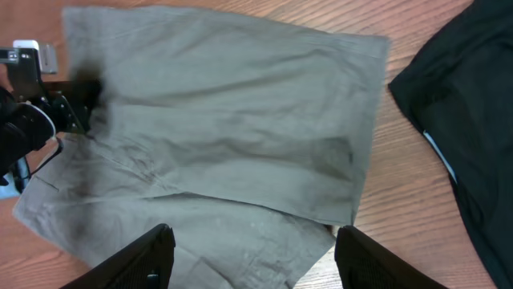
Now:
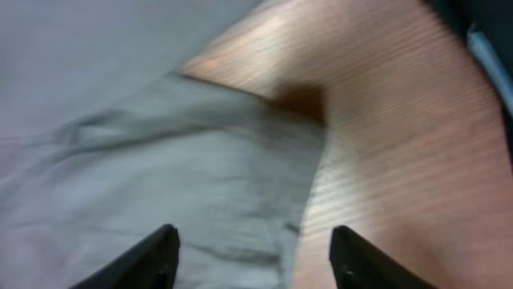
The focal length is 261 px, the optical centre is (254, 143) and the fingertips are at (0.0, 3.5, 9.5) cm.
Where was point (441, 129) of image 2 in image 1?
[417, 182]
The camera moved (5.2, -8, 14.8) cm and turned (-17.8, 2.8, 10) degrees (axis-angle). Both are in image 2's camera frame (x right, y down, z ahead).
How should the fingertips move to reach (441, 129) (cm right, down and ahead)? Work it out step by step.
Same point in image 1: (417, 182)
Lens distortion: small
With the camera's turn undone = (417, 182) rotated by (17.8, -2.8, -10) degrees = (400, 73)
Shift in y = 73 - 129 = -56 px
Pixels from centre = 73 - 143 = -70 px
Depth = (focal length × move down - pixels from centre × move ahead) / shift = (261 × (-8) - (-70) × 14.8) / (-56) = (-2088 - (-1036)) / (-56) = -1052 / (-56) = 18.8 cm
Right of the camera ≈ 13.7 cm
Down from the camera ≈ -1.0 cm
Offset = (right, down, depth) - fingertips = (13.7, -1.0, 18.8) - (0.0, 3.5, 9.5) = (13.7, -4.5, 9.3) cm
Between the fingers? no
